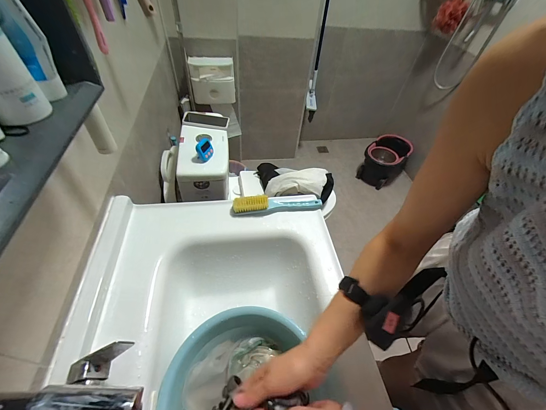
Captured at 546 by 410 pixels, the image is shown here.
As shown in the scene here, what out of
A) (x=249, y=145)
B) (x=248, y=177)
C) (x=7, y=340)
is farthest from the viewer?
(x=249, y=145)

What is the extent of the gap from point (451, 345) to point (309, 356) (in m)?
0.308

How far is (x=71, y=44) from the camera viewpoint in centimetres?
27.6

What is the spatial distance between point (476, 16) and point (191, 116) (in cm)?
179.5

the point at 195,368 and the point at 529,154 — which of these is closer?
the point at 529,154

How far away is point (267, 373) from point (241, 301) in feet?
0.999

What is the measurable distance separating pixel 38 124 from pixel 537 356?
0.534 m

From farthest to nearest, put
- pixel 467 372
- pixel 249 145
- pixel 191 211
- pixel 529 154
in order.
1. pixel 249 145
2. pixel 191 211
3. pixel 467 372
4. pixel 529 154

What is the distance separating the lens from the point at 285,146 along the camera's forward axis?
2063mm

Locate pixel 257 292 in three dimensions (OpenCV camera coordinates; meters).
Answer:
(-0.041, 0.225, 0.629)

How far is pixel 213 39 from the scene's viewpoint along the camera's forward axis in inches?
51.24

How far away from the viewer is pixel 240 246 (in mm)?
598

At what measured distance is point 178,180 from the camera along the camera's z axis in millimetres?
745

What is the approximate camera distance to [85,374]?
33.0cm

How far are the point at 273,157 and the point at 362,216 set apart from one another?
0.867m

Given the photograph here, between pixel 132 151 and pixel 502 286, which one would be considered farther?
pixel 132 151

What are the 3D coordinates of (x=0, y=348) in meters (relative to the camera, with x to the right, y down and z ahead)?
(-0.316, 0.166, 0.283)

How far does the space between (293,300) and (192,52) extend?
133.4cm

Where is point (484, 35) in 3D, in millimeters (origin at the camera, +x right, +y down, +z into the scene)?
(1249, -1002, 1442)

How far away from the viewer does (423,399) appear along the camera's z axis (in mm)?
492

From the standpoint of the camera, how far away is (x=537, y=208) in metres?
0.193

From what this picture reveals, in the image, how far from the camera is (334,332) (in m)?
0.335

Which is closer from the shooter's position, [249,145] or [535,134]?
[535,134]
